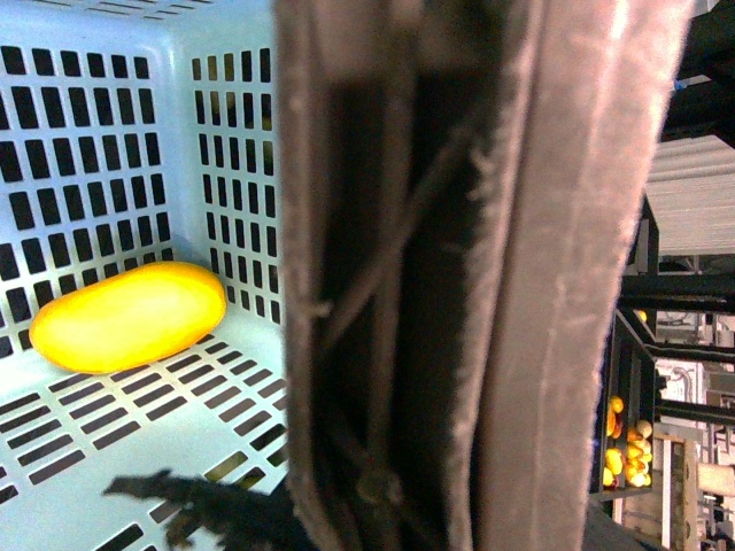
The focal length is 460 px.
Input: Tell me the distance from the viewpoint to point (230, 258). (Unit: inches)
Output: I'd estimate 12.6 in.
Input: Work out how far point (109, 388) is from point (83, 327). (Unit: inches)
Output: ~1.6 in
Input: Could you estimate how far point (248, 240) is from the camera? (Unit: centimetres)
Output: Maybe 30.5 cm.
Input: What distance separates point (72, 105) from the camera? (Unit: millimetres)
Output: 257 mm or so.
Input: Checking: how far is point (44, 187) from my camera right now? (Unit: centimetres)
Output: Approximately 25.9 cm.
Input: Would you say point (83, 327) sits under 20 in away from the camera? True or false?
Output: true
